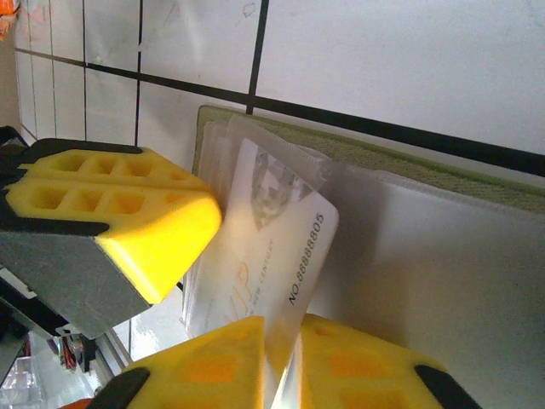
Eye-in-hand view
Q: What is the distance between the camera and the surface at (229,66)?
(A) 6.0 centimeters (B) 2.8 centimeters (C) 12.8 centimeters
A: C
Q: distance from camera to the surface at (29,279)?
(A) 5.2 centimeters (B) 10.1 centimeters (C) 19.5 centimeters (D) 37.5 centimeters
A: B
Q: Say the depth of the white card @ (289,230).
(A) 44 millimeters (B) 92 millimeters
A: B
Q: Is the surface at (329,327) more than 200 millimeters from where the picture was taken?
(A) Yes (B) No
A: B
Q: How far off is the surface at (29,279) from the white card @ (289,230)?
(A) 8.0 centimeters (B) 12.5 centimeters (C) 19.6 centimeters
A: A
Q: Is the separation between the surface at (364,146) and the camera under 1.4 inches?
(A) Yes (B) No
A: B
